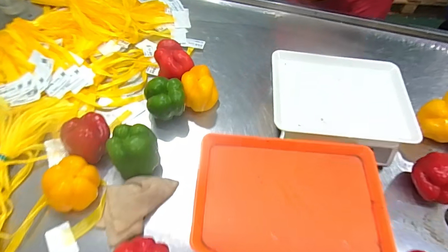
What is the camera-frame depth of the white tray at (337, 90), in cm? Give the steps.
Opposite edges: (272, 89), (411, 103)
Actual span across the view: about 29.0 cm
Span in pixels = sqrt((411 - 272)^2 + (103 - 89)^2) = 140 px
Focal length: about 300 px
Distance = focal length * actual span / span in pixels = 300 * 29.0 / 140 = 62.1 cm
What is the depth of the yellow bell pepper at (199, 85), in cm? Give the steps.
Opposite edges: (199, 64), (199, 112)
Actual span across the view: about 10.3 cm
Span in pixels = 112 - 64 = 48 px
Distance = focal length * actual span / span in pixels = 300 * 10.3 / 48 = 64.4 cm
